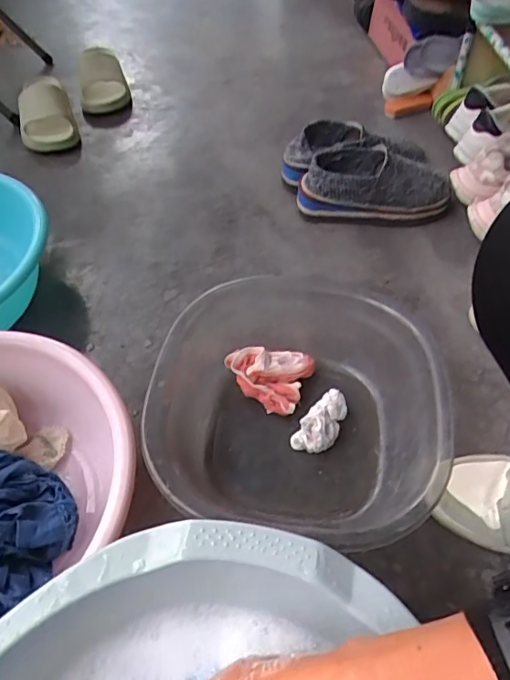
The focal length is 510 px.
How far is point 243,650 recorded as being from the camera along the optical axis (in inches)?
15.56

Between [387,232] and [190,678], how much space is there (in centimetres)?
65.9

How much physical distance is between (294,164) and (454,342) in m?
0.40

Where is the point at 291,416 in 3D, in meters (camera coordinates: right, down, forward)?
(0.042, 0.089, 0.595)

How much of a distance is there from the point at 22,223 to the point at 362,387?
51.1cm

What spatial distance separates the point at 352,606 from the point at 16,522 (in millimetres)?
310

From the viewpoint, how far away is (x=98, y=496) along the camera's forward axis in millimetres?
564

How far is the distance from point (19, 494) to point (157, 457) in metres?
0.14

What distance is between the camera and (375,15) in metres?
1.26

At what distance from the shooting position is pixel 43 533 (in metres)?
0.46

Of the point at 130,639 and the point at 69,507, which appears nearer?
the point at 130,639

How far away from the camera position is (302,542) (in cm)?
34.8

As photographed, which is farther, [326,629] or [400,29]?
[400,29]

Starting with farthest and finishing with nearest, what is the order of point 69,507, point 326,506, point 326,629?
point 326,506 > point 69,507 > point 326,629

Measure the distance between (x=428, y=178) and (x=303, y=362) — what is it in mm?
395

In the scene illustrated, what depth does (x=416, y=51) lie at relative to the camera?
99.7cm

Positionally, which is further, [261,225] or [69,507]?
[261,225]

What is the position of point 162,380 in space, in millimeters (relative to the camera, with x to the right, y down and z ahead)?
(-115, 50, 631)

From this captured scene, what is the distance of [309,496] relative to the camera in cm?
54.9

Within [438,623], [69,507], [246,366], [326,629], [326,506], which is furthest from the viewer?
[246,366]

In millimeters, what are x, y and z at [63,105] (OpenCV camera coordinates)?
(-337, -412, 897)

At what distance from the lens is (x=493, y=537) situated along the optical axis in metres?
0.50

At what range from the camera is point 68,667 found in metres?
0.38
